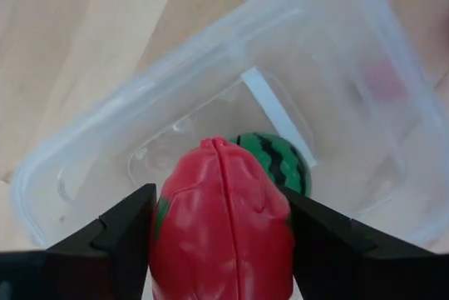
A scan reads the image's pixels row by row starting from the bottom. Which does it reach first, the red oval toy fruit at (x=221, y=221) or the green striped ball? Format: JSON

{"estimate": "the red oval toy fruit"}

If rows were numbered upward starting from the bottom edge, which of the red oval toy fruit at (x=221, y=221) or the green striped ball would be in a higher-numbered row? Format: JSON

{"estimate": "the green striped ball"}

